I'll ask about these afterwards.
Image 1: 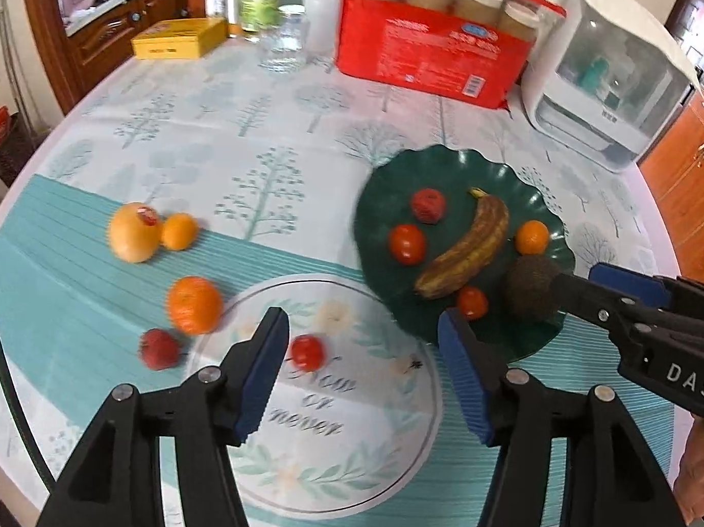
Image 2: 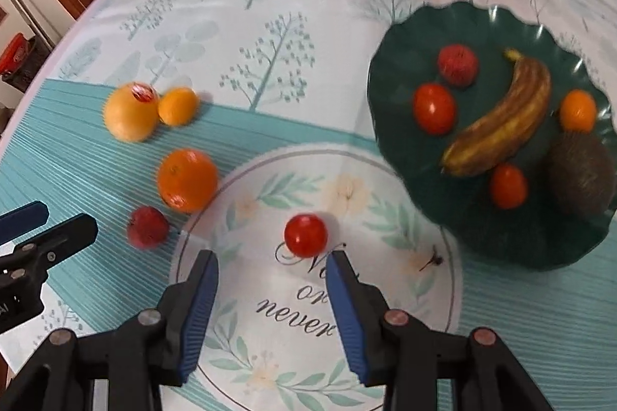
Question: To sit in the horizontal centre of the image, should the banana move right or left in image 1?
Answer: left

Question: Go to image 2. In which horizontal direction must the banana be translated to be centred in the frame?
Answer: left

